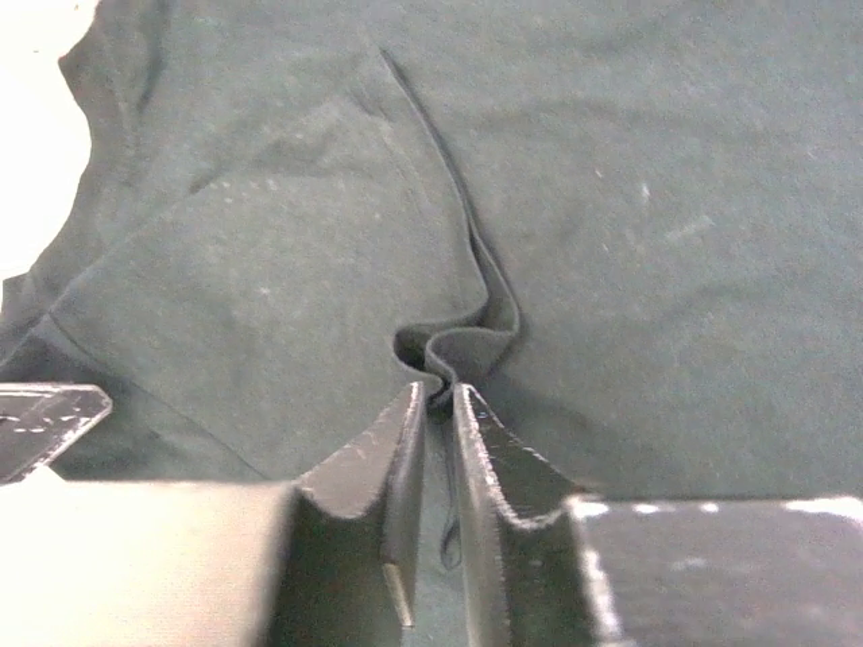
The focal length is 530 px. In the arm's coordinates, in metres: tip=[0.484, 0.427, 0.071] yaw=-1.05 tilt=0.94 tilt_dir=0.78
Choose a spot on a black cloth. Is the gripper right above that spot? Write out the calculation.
Black cloth: pixel (459, 337)
Where the gripper would land: (481, 383)
Offset right in the picture ~ -0.004 m
Offset up in the picture ~ 0.016 m
Picture right, in the arm's axes = (cos(yaw), sin(yaw)) = (cos(-1.05), sin(-1.05)) = (0.498, -0.867)
Picture up, in the arm's axes = (-sin(yaw), cos(yaw)) = (0.867, 0.498)
Move = offset right * picture right + offset up * picture up = -0.004 * (0.498, -0.867) + 0.016 * (0.867, 0.498) = (0.012, 0.011) m
New position = tip + move = (0.484, 0.427) + (0.012, 0.011) = (0.496, 0.438) m
Distance to move = sqrt(0.012**2 + 0.011**2) = 0.016 m
Lined up (within 0.02 m)? 0.016 < 0.02, so yes
